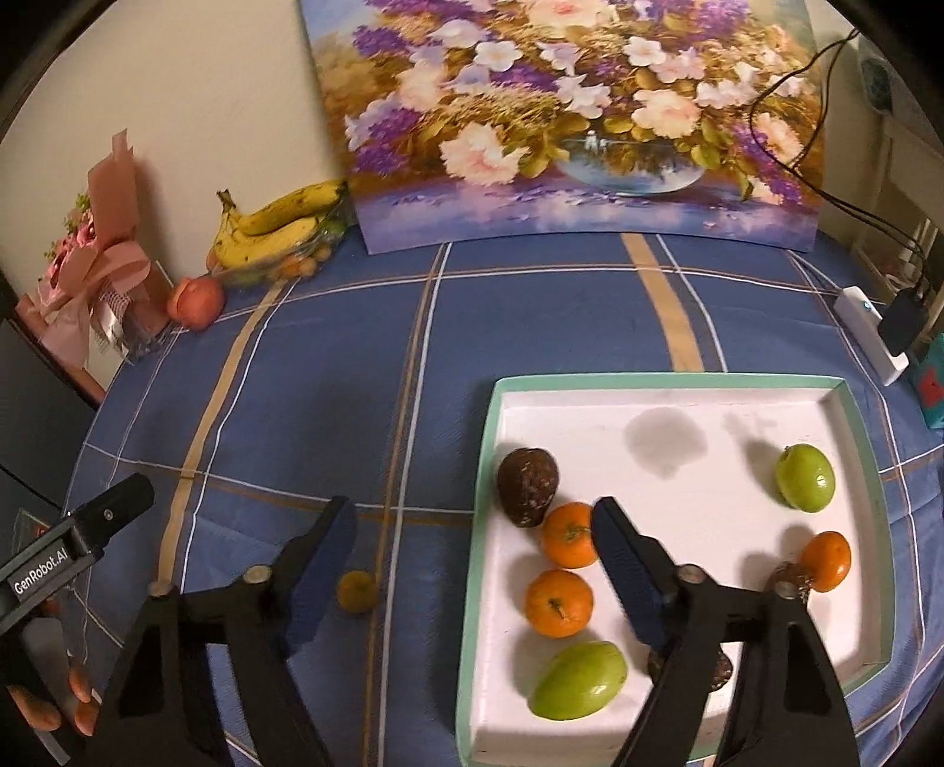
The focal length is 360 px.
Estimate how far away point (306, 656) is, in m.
0.173
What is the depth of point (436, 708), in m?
0.149
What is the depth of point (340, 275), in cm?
38.4
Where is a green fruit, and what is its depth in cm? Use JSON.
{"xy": [584, 675], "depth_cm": 12.4}
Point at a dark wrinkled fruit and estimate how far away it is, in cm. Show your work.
Position in the image: (529, 475)
Endpoints: (527, 448), (527, 527)
Apparent size = 527 - 448 = 79 px
Real size ≈ 4.3 cm
Depth = focal length × real size / apparent size = 360 × 4.3 / 79 = 19.6 cm
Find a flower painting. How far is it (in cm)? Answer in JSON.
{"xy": [477, 118], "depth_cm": 27.4}
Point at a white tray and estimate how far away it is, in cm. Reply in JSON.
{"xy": [686, 448], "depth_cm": 20.5}
